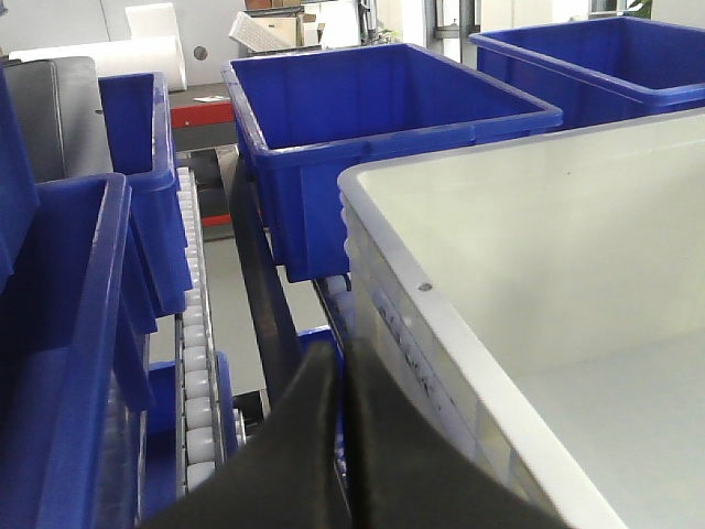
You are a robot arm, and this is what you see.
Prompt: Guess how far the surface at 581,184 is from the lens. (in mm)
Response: approximately 415 mm

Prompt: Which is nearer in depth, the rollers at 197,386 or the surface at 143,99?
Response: the rollers at 197,386

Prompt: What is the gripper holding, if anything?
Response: Nothing that can be seen

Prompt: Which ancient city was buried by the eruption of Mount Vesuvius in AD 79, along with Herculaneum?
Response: Pompeii

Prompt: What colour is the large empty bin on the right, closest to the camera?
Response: Off-white

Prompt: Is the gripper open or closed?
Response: Can't tell; the dark shape at the bottom is too blurry

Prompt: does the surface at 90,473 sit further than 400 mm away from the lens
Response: no

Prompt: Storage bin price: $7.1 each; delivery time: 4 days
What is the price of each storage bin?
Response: $7.1

